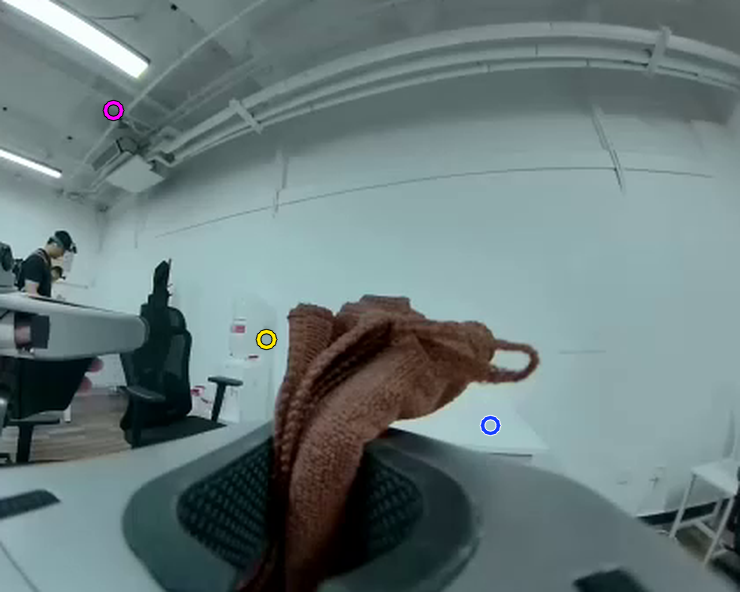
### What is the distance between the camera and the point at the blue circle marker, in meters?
1.15 m.

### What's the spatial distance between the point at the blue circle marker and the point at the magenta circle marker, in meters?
4.07 m.

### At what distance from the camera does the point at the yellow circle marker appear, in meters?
1.89 m.

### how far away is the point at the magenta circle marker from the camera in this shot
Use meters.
1.60 m.

